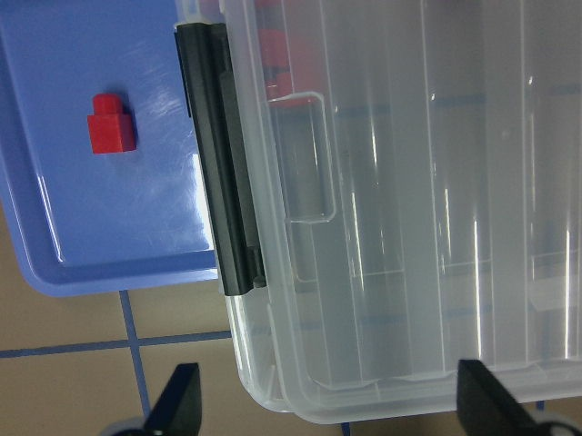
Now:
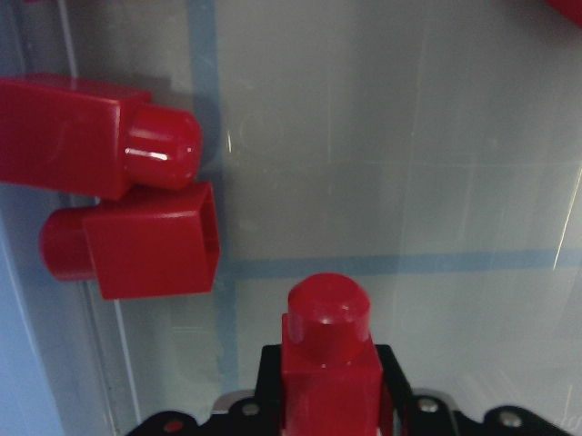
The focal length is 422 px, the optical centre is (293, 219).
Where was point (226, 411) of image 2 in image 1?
on the gripper
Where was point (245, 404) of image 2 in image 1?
on the gripper
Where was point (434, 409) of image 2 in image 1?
on the gripper
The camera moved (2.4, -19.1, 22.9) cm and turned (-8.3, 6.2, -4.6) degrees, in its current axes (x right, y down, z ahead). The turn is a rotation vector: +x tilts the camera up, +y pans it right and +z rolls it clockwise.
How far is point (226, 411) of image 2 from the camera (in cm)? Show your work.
Same point in image 1: it moves with the camera, so can't triangulate
Depth by eye ≈ 11.2 cm
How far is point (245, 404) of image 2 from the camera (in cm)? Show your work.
Same point in image 1: it moves with the camera, so can't triangulate
Depth by eye ≈ 11.4 cm
